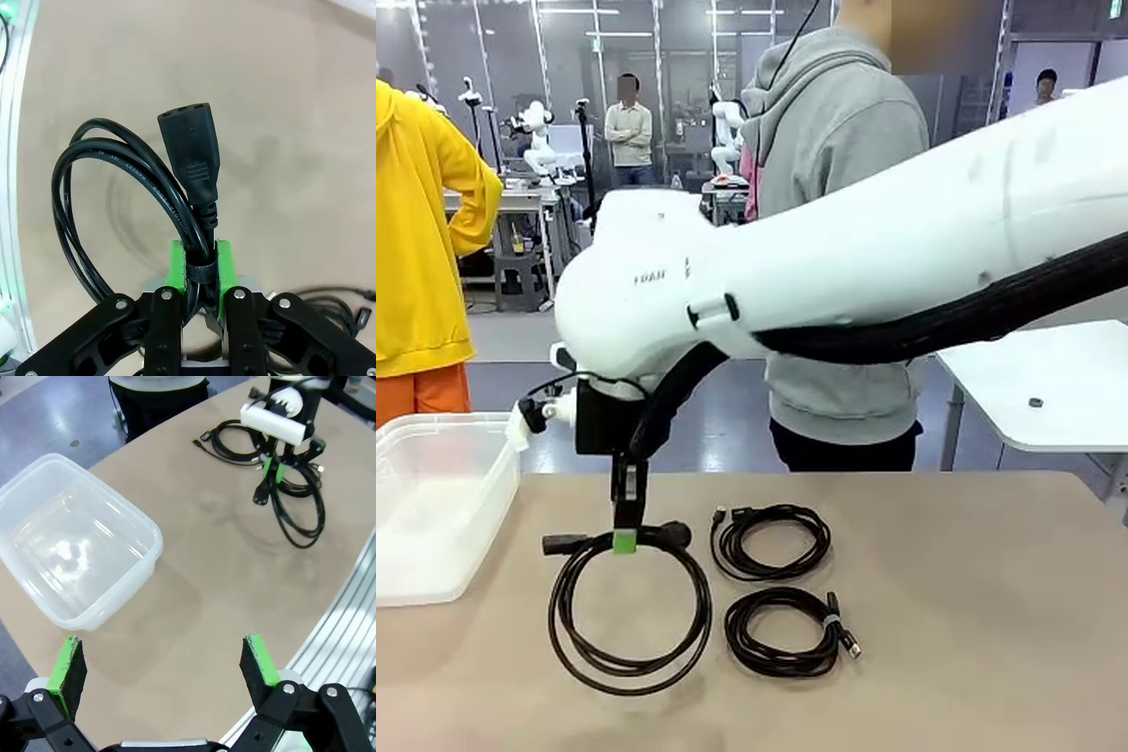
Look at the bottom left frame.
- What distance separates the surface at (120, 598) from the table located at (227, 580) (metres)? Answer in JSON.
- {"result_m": 0.198}
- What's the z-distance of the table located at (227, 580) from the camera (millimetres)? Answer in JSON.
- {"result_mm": 512}
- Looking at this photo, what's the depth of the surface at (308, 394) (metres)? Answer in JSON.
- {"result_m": 0.305}
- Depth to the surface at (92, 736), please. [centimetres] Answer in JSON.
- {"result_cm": 37.9}
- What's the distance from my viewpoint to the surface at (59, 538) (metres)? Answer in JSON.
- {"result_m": 0.530}
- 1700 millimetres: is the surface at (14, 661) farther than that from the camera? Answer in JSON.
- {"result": false}
